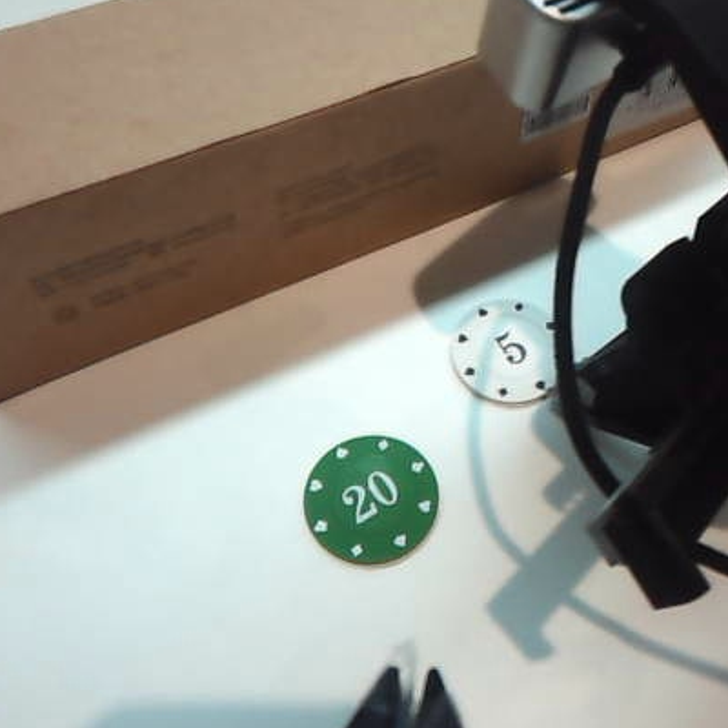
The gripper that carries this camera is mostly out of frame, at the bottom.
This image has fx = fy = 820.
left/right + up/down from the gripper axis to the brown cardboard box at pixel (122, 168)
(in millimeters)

82 mm left and 24 mm up

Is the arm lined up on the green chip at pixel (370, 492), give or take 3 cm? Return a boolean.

false

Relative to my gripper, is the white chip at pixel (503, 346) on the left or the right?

right

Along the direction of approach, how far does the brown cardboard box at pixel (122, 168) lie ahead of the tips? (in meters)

0.137 m

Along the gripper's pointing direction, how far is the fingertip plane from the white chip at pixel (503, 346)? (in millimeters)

173 mm

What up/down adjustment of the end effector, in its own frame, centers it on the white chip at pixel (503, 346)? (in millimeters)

43 mm down

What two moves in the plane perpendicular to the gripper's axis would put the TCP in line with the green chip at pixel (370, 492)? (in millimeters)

26 mm left and 67 mm down

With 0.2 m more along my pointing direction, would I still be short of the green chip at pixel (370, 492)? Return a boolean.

false

